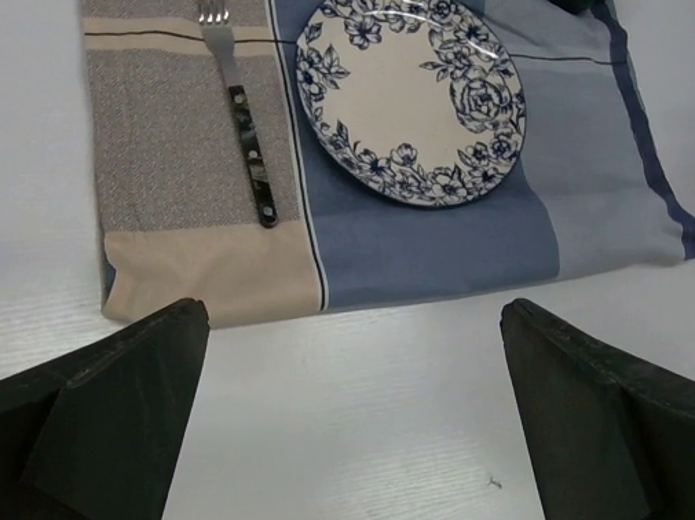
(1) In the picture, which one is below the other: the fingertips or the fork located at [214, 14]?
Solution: the fingertips
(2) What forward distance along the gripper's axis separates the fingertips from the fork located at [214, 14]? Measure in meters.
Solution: approx. 0.336 m
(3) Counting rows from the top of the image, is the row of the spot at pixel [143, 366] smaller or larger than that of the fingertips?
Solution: larger
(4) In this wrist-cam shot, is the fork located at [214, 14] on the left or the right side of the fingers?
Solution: left
